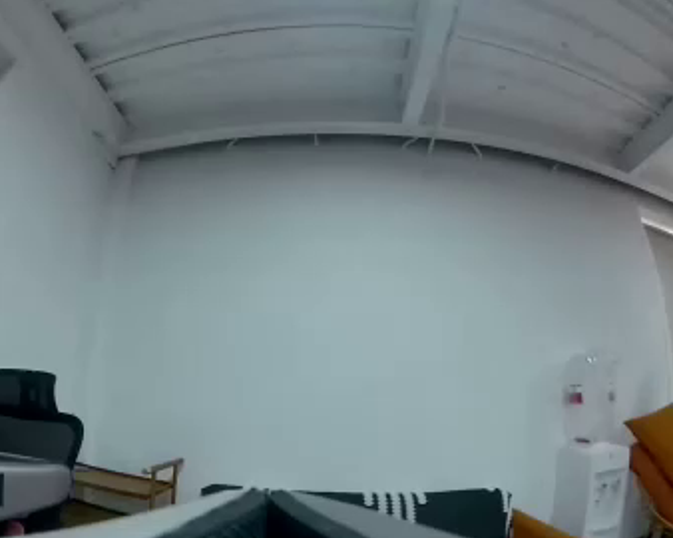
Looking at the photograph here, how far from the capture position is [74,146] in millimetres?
1408

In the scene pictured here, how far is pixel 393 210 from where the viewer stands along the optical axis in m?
1.857

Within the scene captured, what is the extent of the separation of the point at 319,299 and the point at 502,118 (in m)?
1.816

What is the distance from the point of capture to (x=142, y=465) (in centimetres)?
111.2

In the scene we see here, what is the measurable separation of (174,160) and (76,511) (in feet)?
7.360

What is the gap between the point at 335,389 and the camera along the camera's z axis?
1398mm

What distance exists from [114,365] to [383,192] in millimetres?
1886

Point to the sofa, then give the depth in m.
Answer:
(427, 509), 1.142 m

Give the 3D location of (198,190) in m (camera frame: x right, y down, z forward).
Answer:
(-0.859, -0.539, 1.829)

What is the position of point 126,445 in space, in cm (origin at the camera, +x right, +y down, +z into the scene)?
(-108.9, 89.6, 114.2)

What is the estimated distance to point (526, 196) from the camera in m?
2.023

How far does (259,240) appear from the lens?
170.4 cm

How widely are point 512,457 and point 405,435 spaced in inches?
24.66

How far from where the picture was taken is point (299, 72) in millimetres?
1752

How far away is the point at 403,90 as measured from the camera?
1.829 meters

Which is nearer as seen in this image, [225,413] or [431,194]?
[225,413]

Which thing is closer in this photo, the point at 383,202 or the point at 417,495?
the point at 417,495
